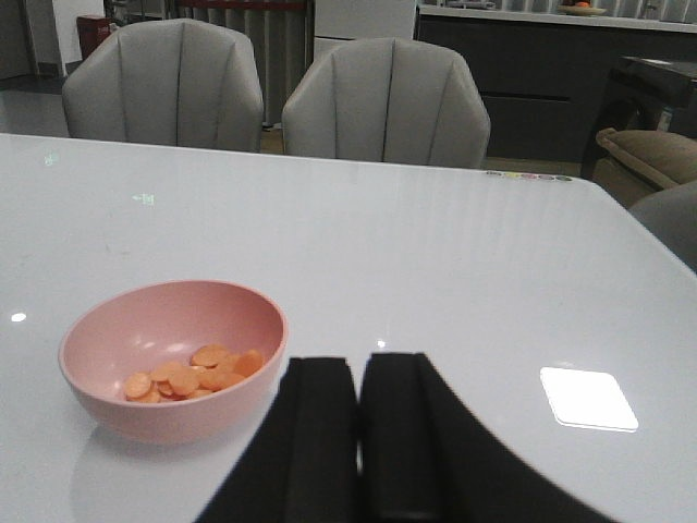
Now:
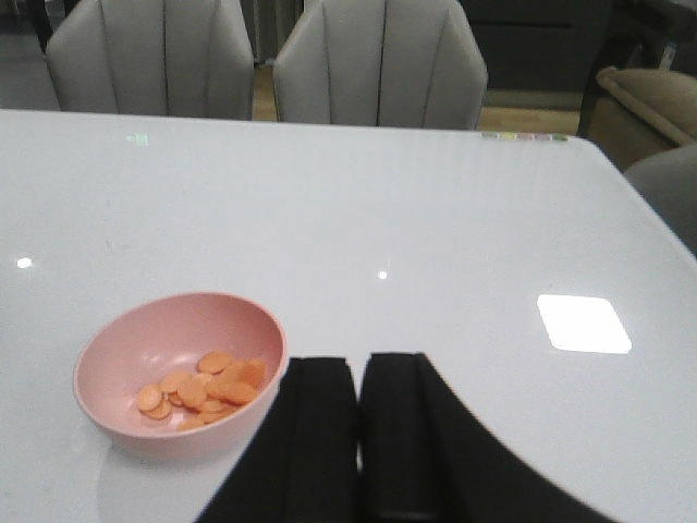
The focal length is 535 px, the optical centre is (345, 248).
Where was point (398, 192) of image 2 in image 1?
[403, 216]
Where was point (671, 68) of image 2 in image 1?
[668, 130]
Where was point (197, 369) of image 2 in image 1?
[191, 362]
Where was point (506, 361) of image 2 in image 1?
[518, 370]
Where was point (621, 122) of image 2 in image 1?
[621, 179]
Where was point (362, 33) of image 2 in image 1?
[369, 83]
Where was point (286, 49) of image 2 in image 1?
[296, 95]
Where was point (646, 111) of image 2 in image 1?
[645, 168]
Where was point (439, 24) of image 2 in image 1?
[443, 76]
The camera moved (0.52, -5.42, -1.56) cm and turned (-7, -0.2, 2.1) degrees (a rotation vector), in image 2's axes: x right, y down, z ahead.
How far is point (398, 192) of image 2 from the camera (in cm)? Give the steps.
Same point in image 1: (403, 216)
Lens distortion: small
With the camera's turn undone = (403, 216) rotated by (7, 0.2, -2.1) degrees = (403, 147)
Disparity in y = 147 - 192 = -45 px
Pixels from centre = 147 - 248 = -101 px
Depth = (focal length * move down - pixels from centre * move ahead) / disparity = (535 * (-5.42) - (-101) * (-1.56)) / (-45) = (-2899.7 - 157.56) / (-45) = -3057.26 / (-45) = 67.9 cm
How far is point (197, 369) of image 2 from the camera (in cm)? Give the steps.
Same point in image 1: (191, 362)
Lens distortion: small
With the camera's turn undone = (191, 362) rotated by (7, 0.2, -2.1) degrees = (199, 300)
Disparity in y = 300 - 369 = -69 px
Pixels from centre = 300 - 248 = 52 px
Depth = (focal length * move down - pixels from centre * move ahead) / disparity = (535 * (-5.42) - 52 * (-1.56)) / (-69) = (-2899.7 - (-81.12)) / (-69) = -2818.58 / (-69) = 40.8 cm
